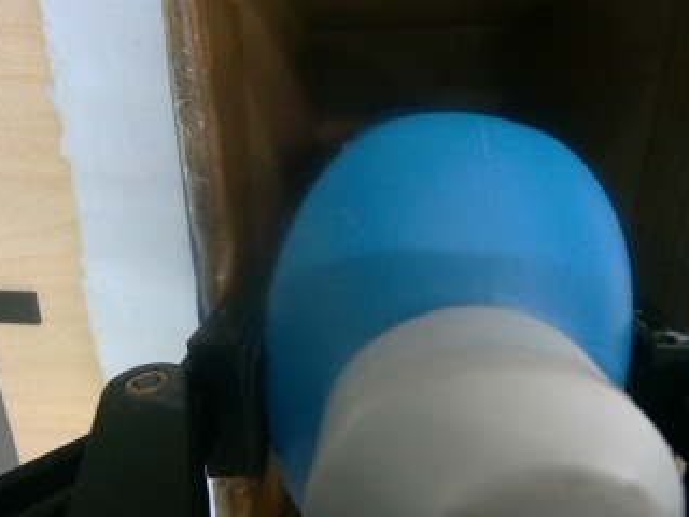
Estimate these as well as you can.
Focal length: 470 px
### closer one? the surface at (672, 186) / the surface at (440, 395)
The surface at (440, 395)

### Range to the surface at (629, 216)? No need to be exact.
11 cm

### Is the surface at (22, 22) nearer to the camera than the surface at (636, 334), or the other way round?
The surface at (636, 334)

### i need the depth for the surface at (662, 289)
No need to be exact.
8 cm

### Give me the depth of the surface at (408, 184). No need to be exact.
7 cm

